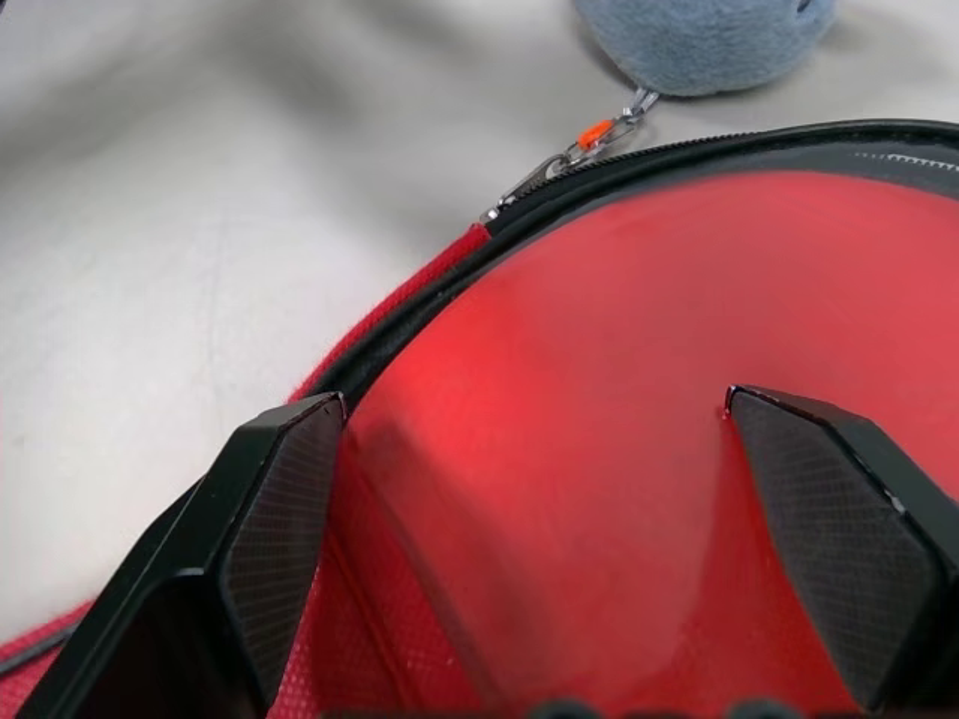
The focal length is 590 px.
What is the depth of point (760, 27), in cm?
14.8
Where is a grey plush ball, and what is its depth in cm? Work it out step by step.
Location: (767, 30)
Opposite edges: (604, 47), (811, 47)
Size in pixels = 811 - 604 = 207 px
True size: about 5.4 cm
Distance = focal length * true size / size in pixels = 590 * 5.4 / 207 = 15.4 cm
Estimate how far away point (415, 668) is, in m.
0.09
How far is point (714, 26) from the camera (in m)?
0.15
